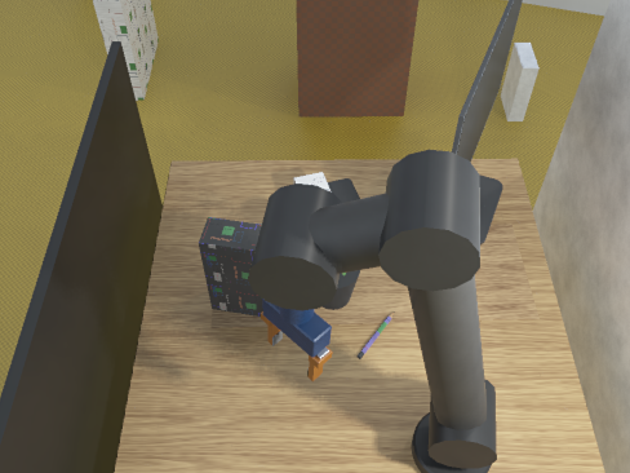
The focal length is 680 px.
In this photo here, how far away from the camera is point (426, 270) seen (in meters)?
0.754

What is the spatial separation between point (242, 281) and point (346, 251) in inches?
22.77

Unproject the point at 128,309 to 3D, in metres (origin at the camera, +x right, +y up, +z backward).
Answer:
(-0.419, -0.164, -1.510)

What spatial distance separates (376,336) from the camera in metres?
1.378

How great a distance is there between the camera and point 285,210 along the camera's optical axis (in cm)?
83.0

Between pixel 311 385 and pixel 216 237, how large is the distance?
343 millimetres

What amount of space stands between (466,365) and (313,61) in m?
2.107

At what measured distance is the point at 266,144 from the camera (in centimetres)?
294.3

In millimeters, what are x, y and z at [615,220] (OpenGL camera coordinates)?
(601, 32, -1384)

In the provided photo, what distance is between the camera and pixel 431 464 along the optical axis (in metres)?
1.180

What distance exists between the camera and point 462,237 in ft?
2.309

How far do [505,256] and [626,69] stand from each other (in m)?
0.447

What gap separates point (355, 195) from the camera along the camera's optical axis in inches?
64.29

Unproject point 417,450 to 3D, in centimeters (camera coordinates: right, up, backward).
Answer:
(18.1, -37.7, -119.7)

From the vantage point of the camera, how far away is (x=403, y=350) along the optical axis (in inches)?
53.85

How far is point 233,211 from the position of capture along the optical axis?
5.293 feet
